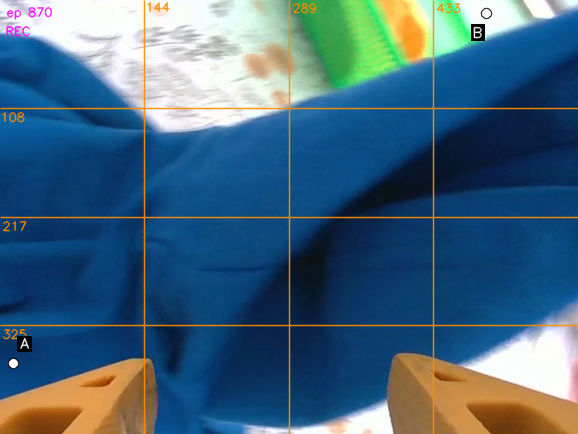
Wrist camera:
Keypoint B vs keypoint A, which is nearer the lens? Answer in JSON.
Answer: {"answer": "keypoint A"}
